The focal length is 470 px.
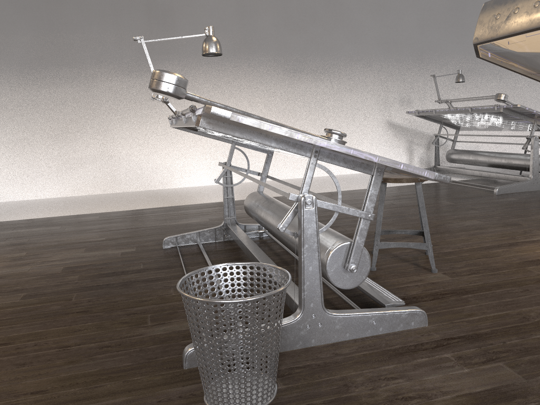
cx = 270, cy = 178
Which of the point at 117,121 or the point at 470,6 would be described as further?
the point at 470,6

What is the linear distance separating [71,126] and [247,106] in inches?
93.4

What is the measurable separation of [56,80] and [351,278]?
5.43 m

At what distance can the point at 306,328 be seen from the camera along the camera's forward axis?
1753 mm

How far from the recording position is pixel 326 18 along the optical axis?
6.89 metres

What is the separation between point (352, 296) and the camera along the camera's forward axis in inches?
88.7

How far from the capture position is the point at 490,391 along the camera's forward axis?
1436 mm

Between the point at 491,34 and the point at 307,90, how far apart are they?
6.80 meters

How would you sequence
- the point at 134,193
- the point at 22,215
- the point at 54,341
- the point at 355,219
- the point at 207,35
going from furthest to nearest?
the point at 134,193, the point at 22,215, the point at 355,219, the point at 207,35, the point at 54,341

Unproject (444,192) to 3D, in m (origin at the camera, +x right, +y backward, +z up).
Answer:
(1.91, -5.13, -0.15)

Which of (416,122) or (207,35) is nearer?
(207,35)

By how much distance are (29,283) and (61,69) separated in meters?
4.14

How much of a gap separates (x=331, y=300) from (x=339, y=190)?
670 mm

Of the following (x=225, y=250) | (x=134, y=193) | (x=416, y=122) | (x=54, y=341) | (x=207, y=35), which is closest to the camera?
(x=54, y=341)

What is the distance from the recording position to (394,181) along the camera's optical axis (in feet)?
8.37

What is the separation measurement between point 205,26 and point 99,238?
149 inches

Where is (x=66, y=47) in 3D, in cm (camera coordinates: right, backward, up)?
(-263, -602, 169)

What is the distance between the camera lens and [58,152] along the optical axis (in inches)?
241

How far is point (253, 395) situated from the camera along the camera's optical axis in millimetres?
1464

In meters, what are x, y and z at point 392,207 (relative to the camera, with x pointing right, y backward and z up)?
(1.15, -4.40, -0.28)

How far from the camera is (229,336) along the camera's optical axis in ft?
4.29

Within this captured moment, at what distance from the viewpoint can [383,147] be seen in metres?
7.35
